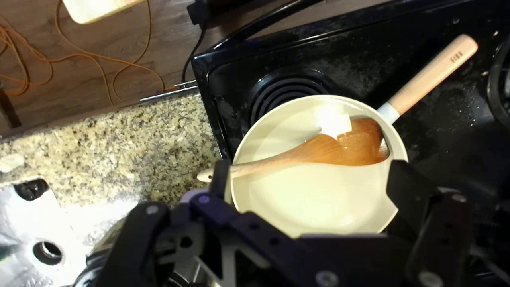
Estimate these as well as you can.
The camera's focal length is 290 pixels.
Q1. Before I do anything, I need to know how wide the handle @ [461, 49] is. Give it in inches.
A1. 1.2

